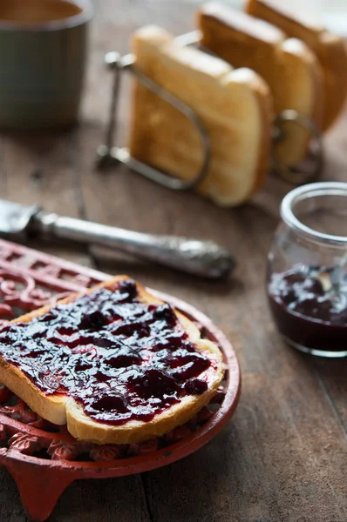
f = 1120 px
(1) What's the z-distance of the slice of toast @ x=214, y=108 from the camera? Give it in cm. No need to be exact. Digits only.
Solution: 66
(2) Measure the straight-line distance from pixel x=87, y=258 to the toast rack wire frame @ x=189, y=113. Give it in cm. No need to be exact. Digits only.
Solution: 11
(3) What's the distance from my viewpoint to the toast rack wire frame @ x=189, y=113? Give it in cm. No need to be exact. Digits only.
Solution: 67
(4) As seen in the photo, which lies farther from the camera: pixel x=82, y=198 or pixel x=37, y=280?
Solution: pixel x=82, y=198
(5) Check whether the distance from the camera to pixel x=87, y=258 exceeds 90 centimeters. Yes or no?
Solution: no
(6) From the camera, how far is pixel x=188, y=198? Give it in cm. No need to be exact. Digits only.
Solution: 69
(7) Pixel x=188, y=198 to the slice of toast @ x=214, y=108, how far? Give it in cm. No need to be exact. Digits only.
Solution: 6
